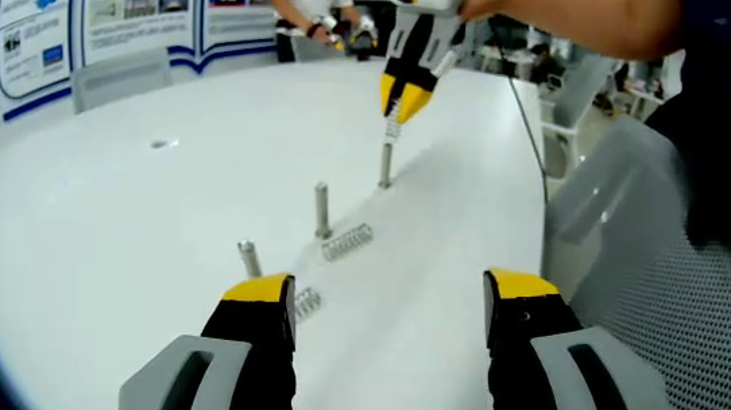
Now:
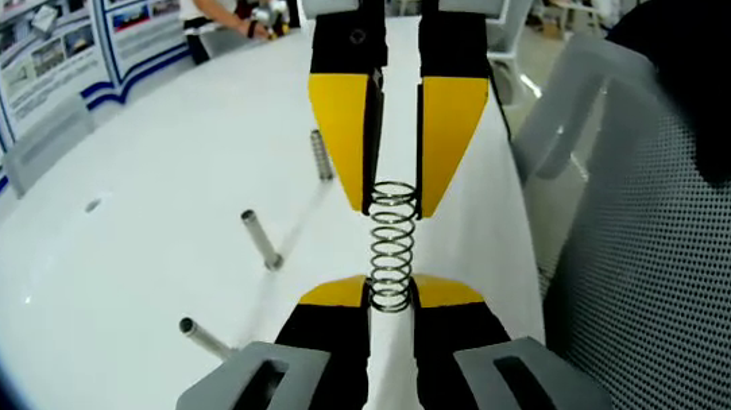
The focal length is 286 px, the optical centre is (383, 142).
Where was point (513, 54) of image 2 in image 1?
[574, 131]
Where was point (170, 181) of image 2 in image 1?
[242, 150]
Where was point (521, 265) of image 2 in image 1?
hidden
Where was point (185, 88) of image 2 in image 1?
[268, 79]
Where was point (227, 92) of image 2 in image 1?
[308, 95]
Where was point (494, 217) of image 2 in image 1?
[513, 254]
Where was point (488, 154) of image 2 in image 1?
[525, 206]
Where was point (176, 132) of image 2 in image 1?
[254, 114]
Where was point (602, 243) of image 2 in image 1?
[596, 292]
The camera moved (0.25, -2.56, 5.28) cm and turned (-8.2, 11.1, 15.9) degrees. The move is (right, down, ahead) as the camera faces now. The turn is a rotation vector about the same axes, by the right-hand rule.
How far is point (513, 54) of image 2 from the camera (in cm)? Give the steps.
Same point in image 1: (574, 131)
Lens distortion: too large to triangulate
Estimated depth ≈ 94.3 cm
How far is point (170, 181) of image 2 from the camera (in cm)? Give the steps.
Same point in image 1: (242, 150)
Lens distortion: too large to triangulate
Estimated depth ≈ 32.3 cm
